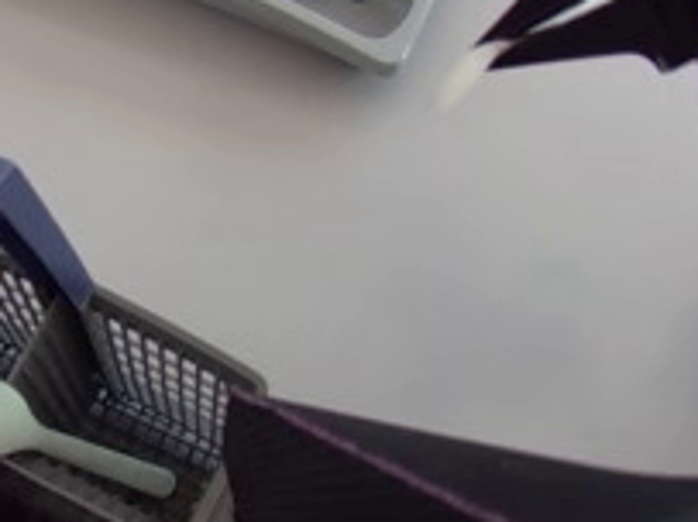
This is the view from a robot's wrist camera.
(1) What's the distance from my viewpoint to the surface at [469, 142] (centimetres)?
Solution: around 43.4 cm
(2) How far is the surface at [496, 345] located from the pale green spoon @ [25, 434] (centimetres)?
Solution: around 23.8 cm
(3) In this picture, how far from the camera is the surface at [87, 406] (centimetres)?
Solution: around 31.6 cm
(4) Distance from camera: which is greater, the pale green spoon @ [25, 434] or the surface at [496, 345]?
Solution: the surface at [496, 345]
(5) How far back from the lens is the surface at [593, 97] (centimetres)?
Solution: around 46.4 cm
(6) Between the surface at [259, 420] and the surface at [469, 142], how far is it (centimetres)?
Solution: around 35.8 cm
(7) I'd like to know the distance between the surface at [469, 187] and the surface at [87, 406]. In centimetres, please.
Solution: around 22.8 cm
